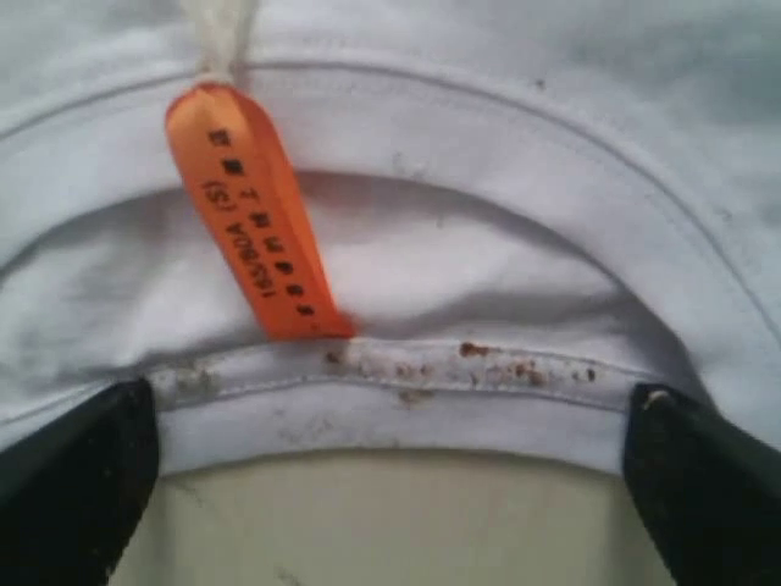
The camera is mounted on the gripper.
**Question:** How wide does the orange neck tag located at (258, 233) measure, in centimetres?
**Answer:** 1.4 cm

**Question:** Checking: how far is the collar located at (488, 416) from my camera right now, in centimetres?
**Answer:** 12.0 cm

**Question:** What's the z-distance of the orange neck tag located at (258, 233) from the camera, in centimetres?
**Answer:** 9.3 cm

